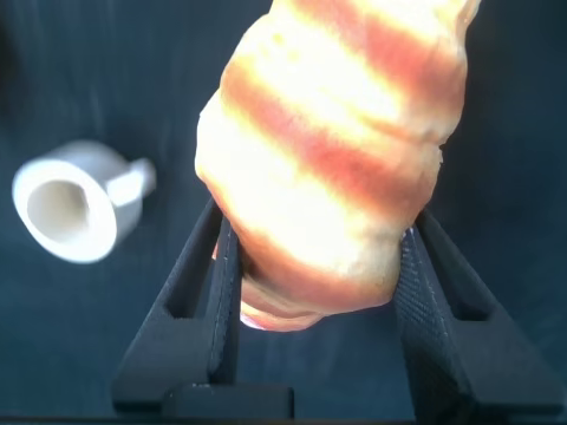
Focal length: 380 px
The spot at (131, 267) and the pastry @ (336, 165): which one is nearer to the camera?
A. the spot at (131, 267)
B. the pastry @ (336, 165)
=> B.
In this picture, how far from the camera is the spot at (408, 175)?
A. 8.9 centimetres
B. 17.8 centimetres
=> A.
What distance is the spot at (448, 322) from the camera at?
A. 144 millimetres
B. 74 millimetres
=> B.
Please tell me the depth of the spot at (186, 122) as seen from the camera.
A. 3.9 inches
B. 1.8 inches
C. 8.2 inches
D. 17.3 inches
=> C.
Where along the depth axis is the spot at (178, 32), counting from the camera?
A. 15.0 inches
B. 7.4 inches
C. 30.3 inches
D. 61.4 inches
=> B.
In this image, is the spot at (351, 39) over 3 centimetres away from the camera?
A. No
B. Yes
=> B.
